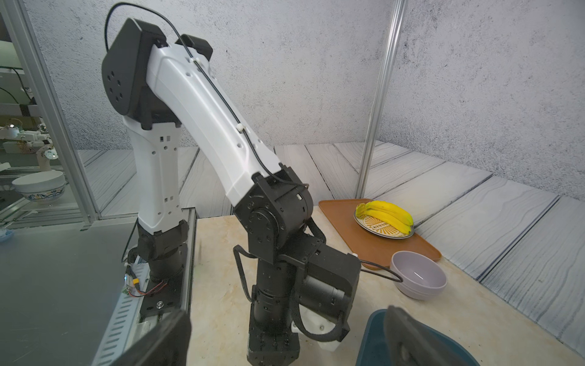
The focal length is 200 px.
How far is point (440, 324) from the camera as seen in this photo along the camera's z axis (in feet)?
1.336

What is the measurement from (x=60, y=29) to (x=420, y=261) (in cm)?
99.9

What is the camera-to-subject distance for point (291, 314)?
23.5cm

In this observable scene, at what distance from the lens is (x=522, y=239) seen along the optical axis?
1.571 feet

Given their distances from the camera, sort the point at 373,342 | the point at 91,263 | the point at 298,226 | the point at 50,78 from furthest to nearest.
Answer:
the point at 50,78 > the point at 91,263 > the point at 373,342 > the point at 298,226

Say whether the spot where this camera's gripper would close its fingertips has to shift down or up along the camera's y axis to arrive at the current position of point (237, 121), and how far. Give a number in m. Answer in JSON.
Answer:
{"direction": "up", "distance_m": 0.125}

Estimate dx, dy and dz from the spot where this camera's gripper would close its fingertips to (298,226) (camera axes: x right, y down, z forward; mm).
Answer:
(10, -20, 119)

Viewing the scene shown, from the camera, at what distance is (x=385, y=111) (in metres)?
0.796

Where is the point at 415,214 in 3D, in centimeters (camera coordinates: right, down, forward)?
(43.8, 6.2, 70.6)

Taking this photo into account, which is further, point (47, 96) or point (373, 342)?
point (47, 96)

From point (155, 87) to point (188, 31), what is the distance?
1.421 ft

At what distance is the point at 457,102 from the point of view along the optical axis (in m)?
0.590

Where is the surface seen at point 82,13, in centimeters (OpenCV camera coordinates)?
(-47.5, -39.0, 47.4)

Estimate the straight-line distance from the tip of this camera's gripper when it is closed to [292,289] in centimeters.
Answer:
15.1

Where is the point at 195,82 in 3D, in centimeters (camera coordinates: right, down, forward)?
(-10.2, -11.4, 22.2)

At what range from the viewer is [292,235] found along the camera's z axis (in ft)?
0.739

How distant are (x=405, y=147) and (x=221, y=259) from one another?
0.712 metres

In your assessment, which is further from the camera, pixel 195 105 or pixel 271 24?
pixel 271 24

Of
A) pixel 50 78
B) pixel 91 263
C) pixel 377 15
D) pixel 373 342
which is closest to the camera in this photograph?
pixel 373 342

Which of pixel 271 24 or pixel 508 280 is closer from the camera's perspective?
pixel 508 280

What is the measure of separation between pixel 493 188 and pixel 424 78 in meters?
0.367

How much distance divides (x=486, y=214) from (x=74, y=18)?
110.4cm

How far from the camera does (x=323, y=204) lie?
2.658 feet

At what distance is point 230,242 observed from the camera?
578 mm

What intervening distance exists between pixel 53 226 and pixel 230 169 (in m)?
0.702

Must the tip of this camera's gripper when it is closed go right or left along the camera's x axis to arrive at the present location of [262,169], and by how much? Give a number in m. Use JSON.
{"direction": "left", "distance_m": 0.028}

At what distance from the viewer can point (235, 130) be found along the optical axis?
8.57 inches
